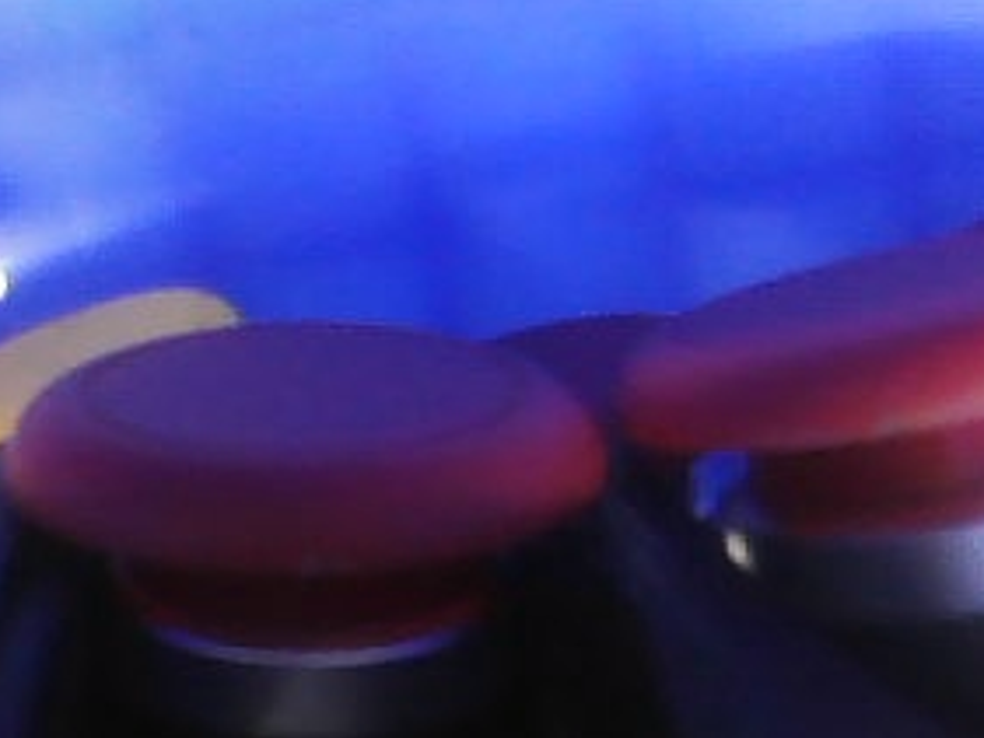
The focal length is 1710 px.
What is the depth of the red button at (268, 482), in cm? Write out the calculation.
Actual span ≈ 3.7 cm
Edge pixels: (8, 482), (600, 482)
Apparent span = 600 − 8 = 592 px
Distance = focal length × actual span / apparent span = 1710 × 3.7 / 592 = 10.7 cm
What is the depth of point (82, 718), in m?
0.107
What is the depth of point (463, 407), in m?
0.109
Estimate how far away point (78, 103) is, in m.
0.160
